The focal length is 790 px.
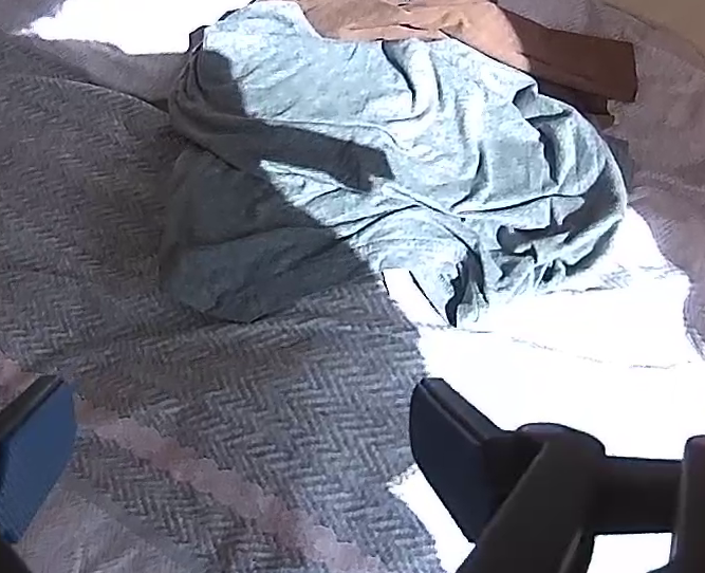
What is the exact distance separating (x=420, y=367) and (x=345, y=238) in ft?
0.330

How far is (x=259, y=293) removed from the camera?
52.9 centimetres

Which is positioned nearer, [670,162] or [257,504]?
[257,504]

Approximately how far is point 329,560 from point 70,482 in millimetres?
186

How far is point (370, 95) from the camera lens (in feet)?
1.893

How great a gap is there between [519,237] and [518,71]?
0.165 m

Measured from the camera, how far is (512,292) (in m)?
0.509

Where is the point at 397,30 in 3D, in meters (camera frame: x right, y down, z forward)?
(0.039, -0.201, 0.604)

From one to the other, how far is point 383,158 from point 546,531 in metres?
0.481

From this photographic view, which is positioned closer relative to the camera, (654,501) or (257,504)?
(654,501)

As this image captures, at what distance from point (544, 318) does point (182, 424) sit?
0.247 m

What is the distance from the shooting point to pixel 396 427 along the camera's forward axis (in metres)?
0.483

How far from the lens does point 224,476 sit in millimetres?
485

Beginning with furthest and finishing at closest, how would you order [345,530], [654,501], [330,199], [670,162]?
1. [670,162]
2. [330,199]
3. [345,530]
4. [654,501]

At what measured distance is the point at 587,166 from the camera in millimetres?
569

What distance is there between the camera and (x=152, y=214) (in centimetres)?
64.0

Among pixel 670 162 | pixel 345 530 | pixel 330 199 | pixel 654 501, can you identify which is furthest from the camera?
pixel 670 162

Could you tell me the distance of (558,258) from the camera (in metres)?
0.521

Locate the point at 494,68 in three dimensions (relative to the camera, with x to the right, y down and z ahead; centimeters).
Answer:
(11.6, -17.1, 61.1)

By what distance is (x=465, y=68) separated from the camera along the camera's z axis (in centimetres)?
59.9

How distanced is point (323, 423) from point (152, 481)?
0.121m

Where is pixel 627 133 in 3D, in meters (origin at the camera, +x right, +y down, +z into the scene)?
(0.238, -0.125, 0.644)

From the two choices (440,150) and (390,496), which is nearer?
(390,496)
